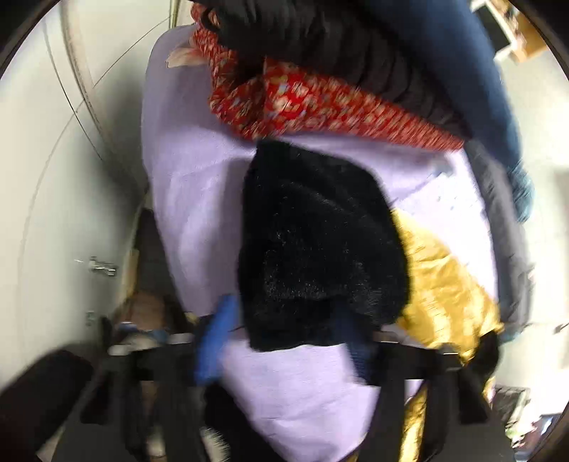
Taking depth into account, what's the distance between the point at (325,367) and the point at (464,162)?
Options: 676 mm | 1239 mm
676 mm
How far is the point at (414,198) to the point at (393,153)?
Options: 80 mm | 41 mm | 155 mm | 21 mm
80 mm
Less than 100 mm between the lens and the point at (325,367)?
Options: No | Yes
No
